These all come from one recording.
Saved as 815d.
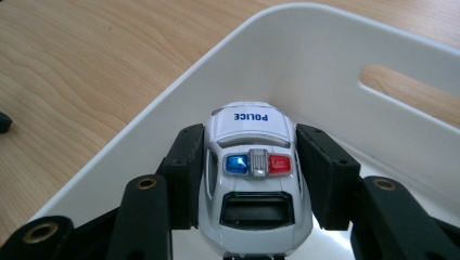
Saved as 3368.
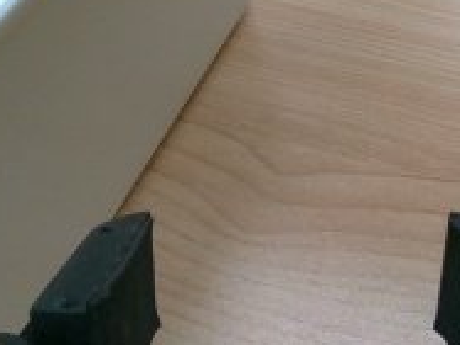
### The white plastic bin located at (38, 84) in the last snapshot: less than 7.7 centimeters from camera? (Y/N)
N

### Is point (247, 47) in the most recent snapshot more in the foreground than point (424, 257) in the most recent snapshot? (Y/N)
N

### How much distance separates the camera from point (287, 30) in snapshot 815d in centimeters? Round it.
14 centimeters.

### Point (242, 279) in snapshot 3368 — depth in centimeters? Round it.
Point (242, 279) in snapshot 3368 sits about 17 centimeters away.

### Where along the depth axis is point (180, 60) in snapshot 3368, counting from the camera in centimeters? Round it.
It's about 19 centimeters away.

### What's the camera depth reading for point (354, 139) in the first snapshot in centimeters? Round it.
About 18 centimeters from the camera.

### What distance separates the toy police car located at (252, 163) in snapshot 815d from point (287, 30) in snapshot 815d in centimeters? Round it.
Looks like 11 centimeters.

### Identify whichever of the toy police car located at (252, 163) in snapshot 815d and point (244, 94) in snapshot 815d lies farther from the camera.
Point (244, 94) in snapshot 815d, I'd say.

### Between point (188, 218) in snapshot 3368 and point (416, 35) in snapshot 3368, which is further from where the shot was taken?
It would be point (416, 35) in snapshot 3368.

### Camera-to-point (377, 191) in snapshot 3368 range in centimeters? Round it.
It's 18 centimeters away.

